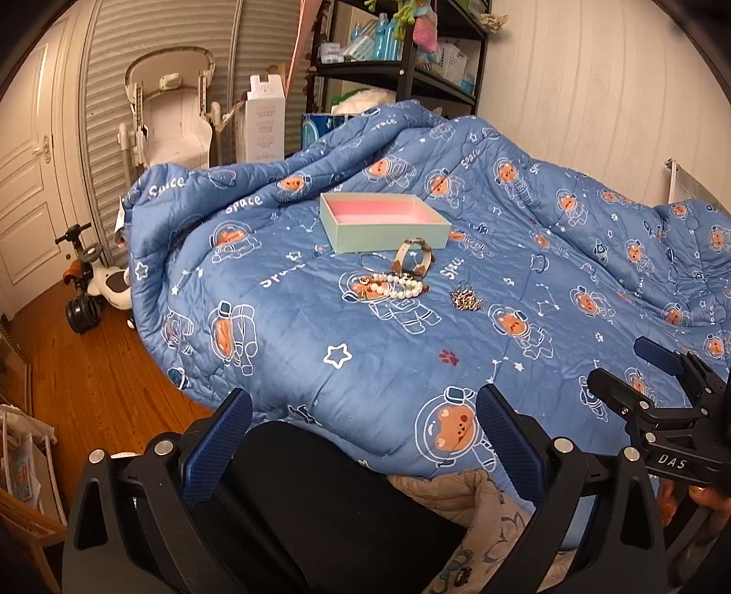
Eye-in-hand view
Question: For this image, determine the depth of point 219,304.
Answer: About 0.317 m

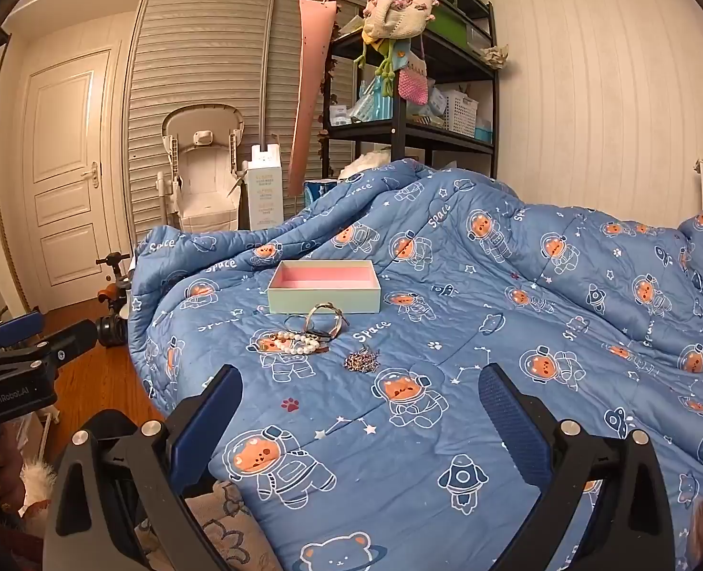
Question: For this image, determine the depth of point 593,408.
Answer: About 0.268 m

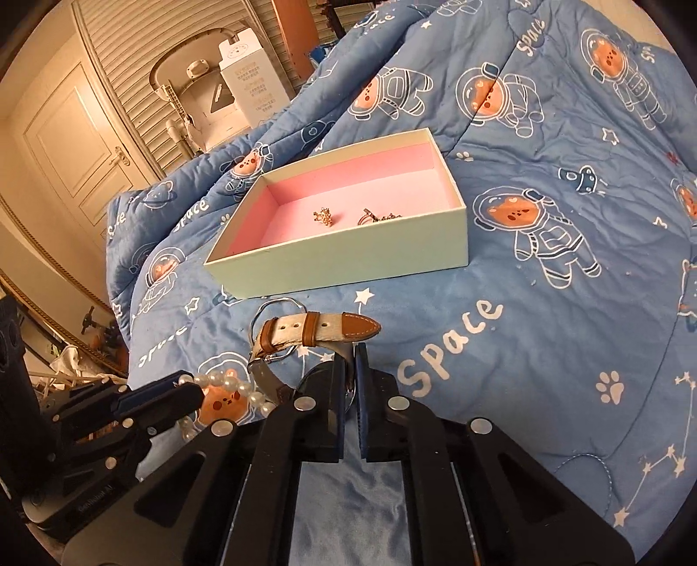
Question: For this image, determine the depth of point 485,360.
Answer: About 0.126 m

